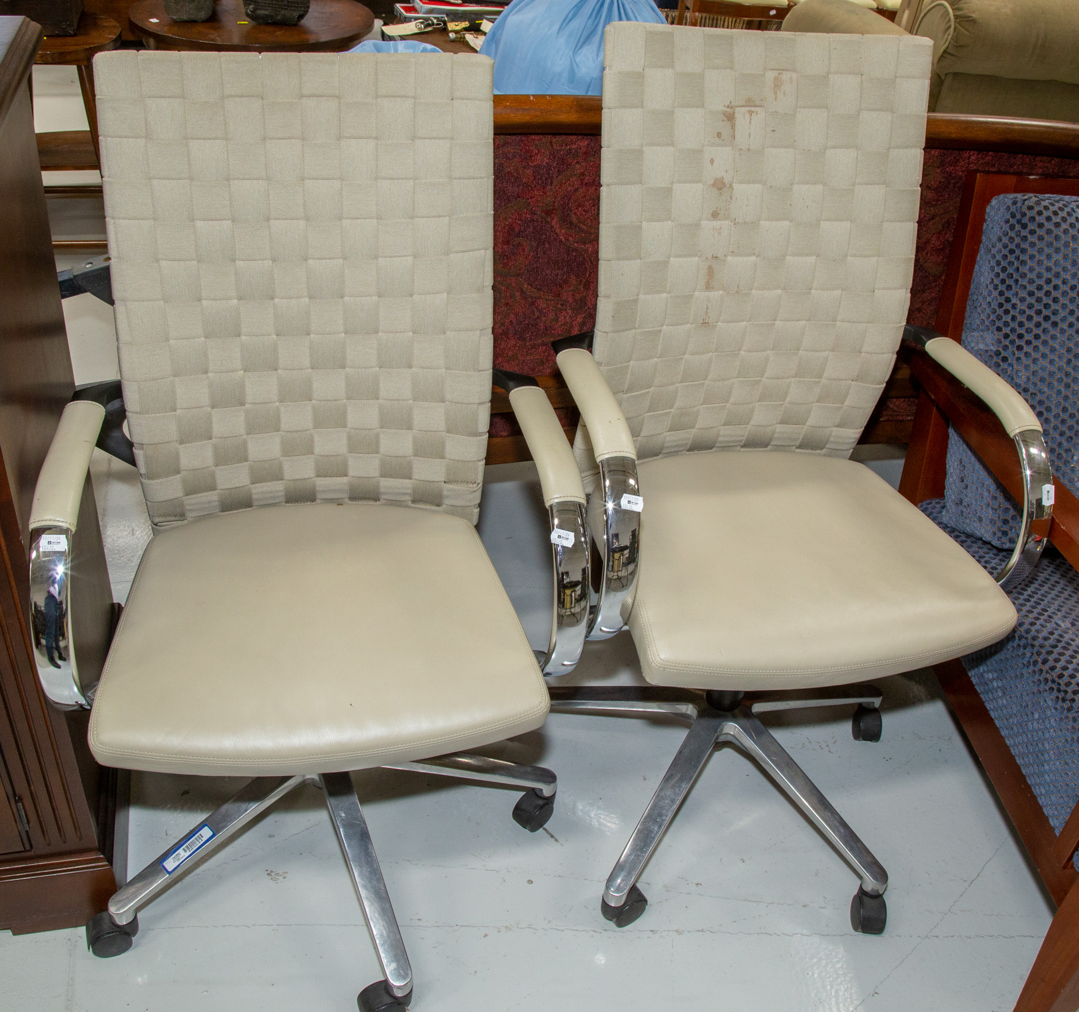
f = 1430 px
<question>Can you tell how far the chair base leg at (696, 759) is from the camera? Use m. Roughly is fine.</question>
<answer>around 1.9 metres</answer>
